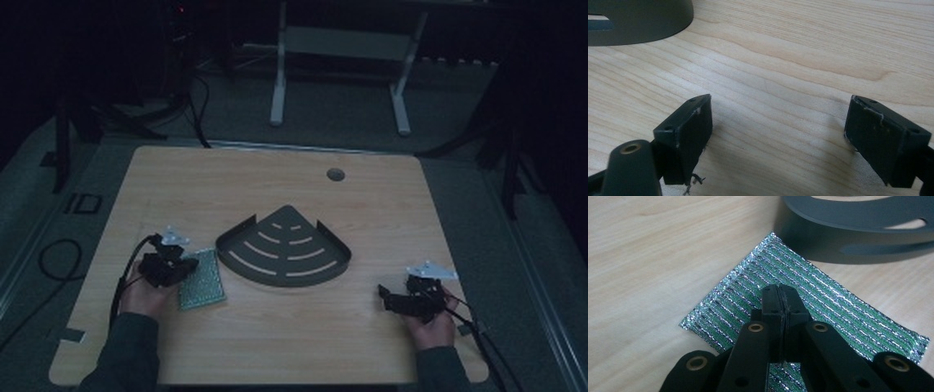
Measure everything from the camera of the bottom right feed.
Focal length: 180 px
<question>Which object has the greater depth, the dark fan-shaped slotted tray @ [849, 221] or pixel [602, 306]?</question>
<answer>the dark fan-shaped slotted tray @ [849, 221]</answer>
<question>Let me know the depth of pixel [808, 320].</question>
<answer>8.1 cm</answer>
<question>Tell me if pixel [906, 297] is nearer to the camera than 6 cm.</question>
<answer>no</answer>
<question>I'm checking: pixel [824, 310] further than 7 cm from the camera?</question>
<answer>yes</answer>
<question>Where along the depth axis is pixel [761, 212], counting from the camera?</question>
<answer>15.9 cm</answer>
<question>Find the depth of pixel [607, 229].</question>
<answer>14.5 cm</answer>
